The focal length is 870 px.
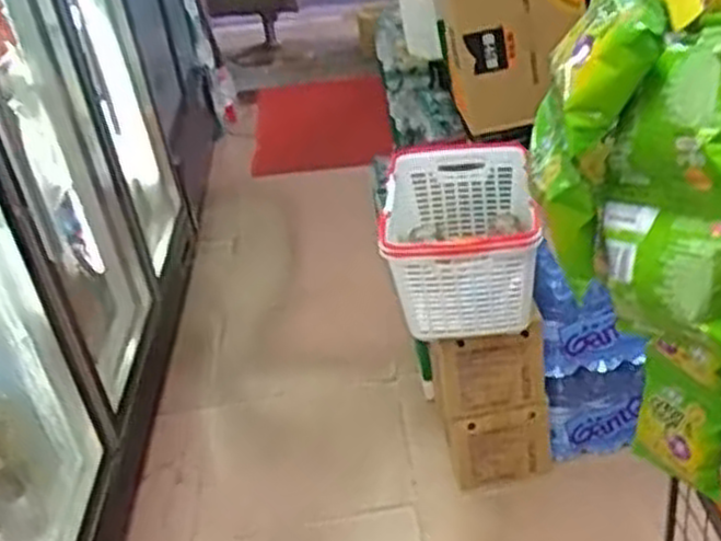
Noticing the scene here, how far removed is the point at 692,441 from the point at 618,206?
312 millimetres

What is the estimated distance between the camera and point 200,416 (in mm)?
2341

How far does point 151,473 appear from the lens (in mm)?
2118

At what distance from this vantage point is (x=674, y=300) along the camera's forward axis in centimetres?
57.4

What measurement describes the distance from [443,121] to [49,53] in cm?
114.1

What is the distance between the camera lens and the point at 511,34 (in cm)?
185.4

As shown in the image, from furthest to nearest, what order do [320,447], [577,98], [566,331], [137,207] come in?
[137,207], [320,447], [566,331], [577,98]

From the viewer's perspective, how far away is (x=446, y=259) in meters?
1.669

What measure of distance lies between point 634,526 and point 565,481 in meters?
0.221

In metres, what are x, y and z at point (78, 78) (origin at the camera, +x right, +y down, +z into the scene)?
(-0.707, -0.489, 2.435)

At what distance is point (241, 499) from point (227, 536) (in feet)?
0.346

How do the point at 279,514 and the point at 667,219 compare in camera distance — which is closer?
the point at 667,219

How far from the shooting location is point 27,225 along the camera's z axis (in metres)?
1.735

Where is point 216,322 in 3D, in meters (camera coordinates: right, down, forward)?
(-0.413, 0.157, 2.681)

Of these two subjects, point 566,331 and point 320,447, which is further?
point 320,447

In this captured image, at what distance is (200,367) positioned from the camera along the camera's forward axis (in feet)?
8.187

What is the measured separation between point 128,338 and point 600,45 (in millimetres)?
1887

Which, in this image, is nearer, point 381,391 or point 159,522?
point 159,522

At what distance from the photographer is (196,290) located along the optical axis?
9.672 feet

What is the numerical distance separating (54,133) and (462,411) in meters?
1.253

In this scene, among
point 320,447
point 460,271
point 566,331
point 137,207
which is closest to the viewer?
point 460,271

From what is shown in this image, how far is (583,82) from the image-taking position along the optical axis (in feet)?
1.892

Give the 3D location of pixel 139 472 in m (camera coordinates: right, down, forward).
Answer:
(-0.495, 0.465, 2.092)
